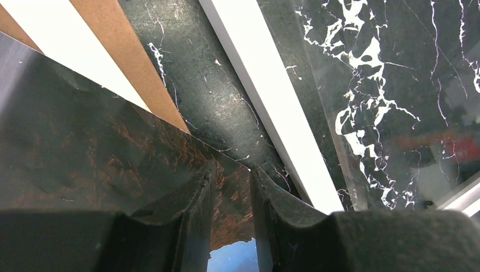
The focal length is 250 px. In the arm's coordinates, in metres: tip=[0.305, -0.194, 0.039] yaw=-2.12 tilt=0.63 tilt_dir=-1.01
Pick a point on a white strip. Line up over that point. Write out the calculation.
White strip: at (50, 21)
Where the gripper would land: (226, 160)
Error right in the picture: about -0.085 m
Error up in the picture: about 0.080 m
Picture right, in the arm's axes = (cos(yaw), sin(yaw)) = (cos(-2.12), sin(-2.12)) = (-0.522, -0.853)
Picture up, in the arm's axes = (-sin(yaw), cos(yaw)) = (0.853, -0.522)
Move = error right * picture right + error up * picture up = -0.085 * (-0.522, -0.853) + 0.080 * (0.853, -0.522) = (0.113, 0.031) m
Target = tip + move = (0.305, -0.194) + (0.113, 0.031) = (0.418, -0.163) m
Length of the move = sqrt(0.113^2 + 0.031^2) = 0.117 m
Lined up before the move (within 0.02 m)? 0.117 >= 0.02, so no
